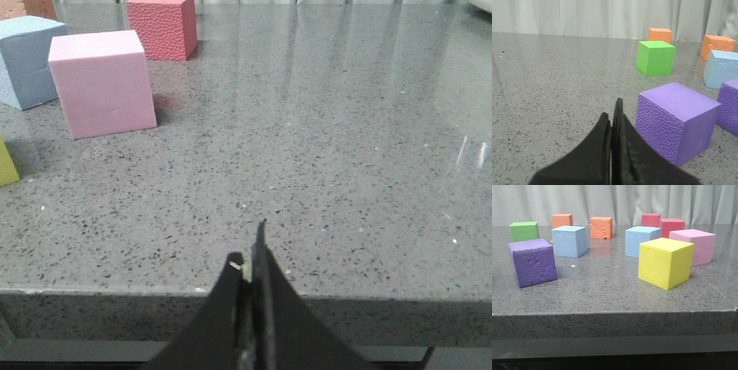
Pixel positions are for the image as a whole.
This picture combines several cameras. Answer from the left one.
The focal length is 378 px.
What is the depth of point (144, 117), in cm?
29.3
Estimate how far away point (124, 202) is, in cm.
22.4
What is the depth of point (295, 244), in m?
0.195
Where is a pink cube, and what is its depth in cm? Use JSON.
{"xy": [104, 82], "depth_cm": 26.8}
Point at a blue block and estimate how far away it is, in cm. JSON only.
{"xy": [28, 61], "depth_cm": 31.7}
